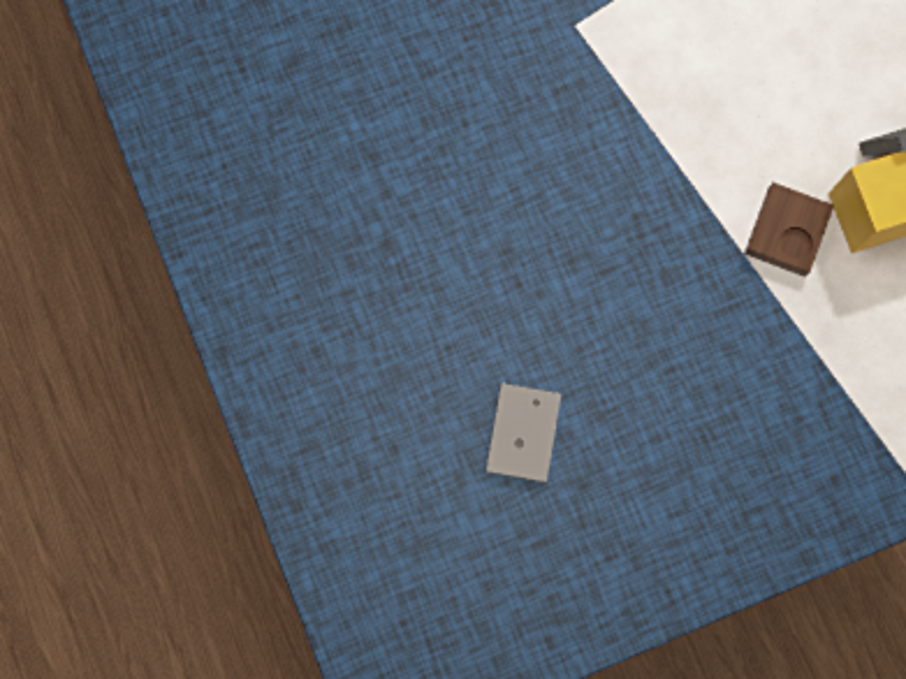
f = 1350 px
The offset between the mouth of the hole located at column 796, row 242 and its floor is 6 millimetres.
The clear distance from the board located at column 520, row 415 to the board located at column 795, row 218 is 195 millimetres.
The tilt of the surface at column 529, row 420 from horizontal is 0 degrees.
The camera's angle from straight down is 11 degrees.
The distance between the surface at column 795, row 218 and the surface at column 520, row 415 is 280 millimetres.
